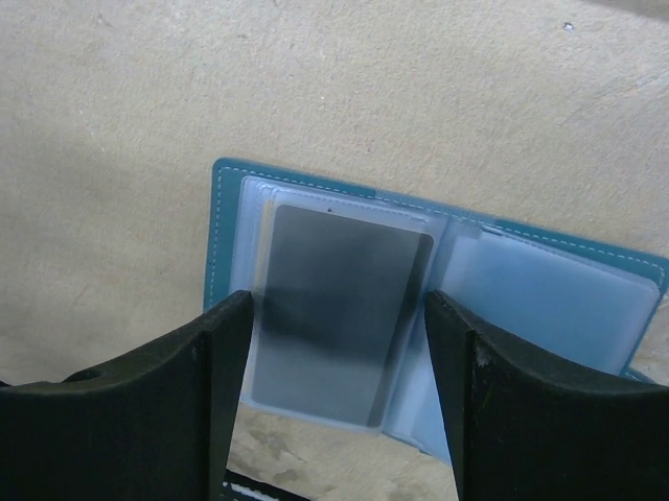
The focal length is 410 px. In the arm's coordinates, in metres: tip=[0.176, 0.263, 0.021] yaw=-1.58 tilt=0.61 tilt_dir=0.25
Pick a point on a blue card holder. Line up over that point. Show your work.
Blue card holder: at (340, 260)
Going straight down, the gripper lands at: (338, 299)
Error right in the image ≈ 0.001 m
Error up in the image ≈ 0.016 m
Image right, in the arm's axes = (cos(yaw), sin(yaw)) = (cos(-1.58), sin(-1.58)) = (-0.009, -1.000)
Image up, in the arm's axes = (-sin(yaw), cos(yaw)) = (1.000, -0.009)
Move = error right × image right + error up × image up = 0.001 × (-0.009, -1.000) + 0.016 × (1.000, -0.009) = (0.016, -0.001) m
Target = tip + move = (0.176, 0.263) + (0.016, -0.001) = (0.192, 0.262) m
Distance to move = √(0.016² + (-0.001)²) = 0.016 m
Lined up before moving (within 0.02 m)? 0.016 < 0.02, so yes
